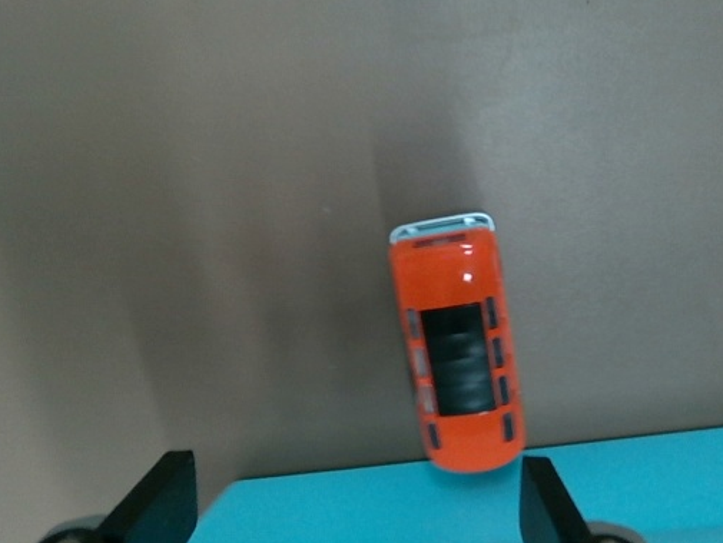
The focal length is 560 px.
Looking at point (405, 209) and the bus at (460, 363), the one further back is point (405, 209).
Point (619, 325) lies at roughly 280 mm from the camera.
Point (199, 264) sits 310 mm from the camera.
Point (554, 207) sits 273 mm from the camera.
